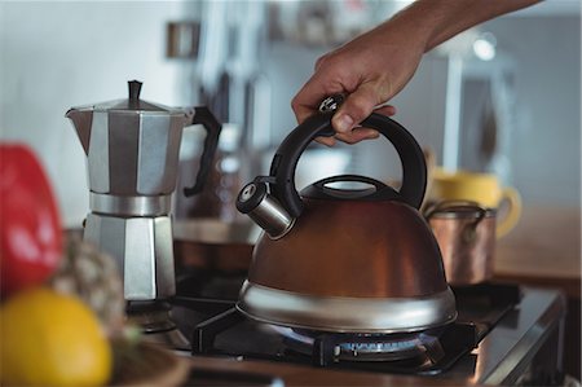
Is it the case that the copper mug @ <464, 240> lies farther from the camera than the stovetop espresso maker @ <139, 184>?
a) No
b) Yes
b) Yes
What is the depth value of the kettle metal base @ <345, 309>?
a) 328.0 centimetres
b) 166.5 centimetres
b) 166.5 centimetres
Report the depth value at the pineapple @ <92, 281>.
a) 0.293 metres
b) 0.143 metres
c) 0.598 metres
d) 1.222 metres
d) 1.222 metres
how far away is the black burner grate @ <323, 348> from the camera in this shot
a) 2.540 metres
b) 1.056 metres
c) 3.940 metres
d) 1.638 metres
d) 1.638 metres
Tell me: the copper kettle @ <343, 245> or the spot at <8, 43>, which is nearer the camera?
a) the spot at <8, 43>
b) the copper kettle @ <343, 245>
b) the copper kettle @ <343, 245>
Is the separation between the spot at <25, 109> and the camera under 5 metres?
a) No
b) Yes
b) Yes
